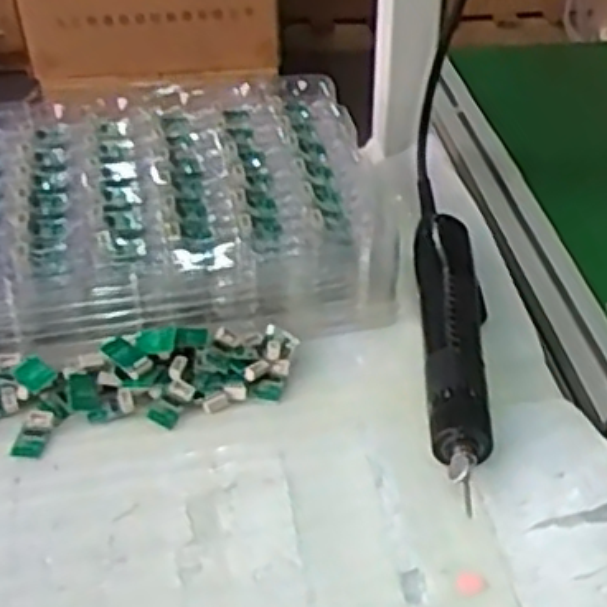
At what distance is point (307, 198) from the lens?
0.61 metres

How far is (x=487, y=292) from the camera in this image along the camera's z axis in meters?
0.62

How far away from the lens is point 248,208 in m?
0.60

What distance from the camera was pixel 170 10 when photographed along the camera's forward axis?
6.858ft

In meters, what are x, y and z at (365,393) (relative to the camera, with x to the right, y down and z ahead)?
(0.037, 0.053, 0.548)

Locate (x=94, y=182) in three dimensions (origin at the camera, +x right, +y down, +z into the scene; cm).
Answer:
(-13.8, -8.1, 62.9)

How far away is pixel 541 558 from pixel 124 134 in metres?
0.42

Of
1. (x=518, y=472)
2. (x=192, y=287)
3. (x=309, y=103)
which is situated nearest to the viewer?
(x=518, y=472)

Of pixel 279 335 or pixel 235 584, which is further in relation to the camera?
pixel 279 335

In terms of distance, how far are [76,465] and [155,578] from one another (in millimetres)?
87

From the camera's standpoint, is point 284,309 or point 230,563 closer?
point 230,563

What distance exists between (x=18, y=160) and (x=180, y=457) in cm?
25.4

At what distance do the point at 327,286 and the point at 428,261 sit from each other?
7.5cm

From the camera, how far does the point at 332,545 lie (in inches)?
18.20

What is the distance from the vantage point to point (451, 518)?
1.541 ft

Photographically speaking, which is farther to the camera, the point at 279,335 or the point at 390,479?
the point at 279,335

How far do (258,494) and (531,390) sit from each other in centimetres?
17.5

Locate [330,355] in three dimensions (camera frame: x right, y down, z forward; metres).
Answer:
(0.017, 0.032, 0.578)

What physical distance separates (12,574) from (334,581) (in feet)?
0.51

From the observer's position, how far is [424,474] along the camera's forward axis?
49.7 centimetres

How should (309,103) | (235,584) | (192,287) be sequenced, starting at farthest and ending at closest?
1. (309,103)
2. (192,287)
3. (235,584)

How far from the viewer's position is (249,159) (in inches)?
25.37

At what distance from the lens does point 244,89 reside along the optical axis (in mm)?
709
